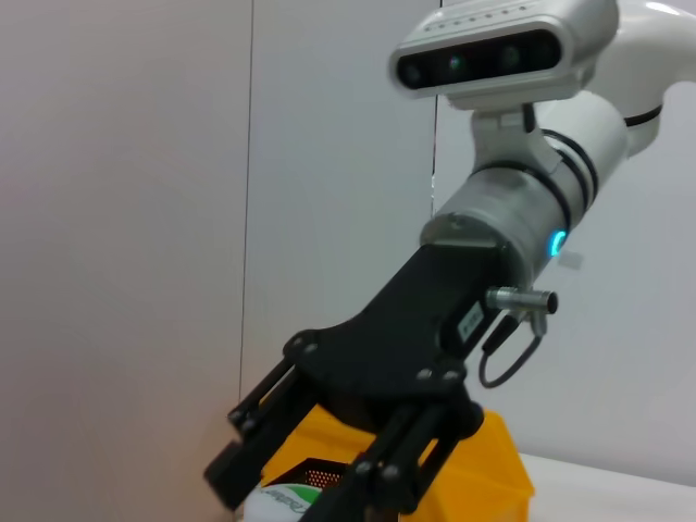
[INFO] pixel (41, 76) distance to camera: 18.2 inches
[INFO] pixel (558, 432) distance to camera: 35.6 inches
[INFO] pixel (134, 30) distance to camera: 20.8 inches
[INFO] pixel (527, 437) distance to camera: 36.3 inches
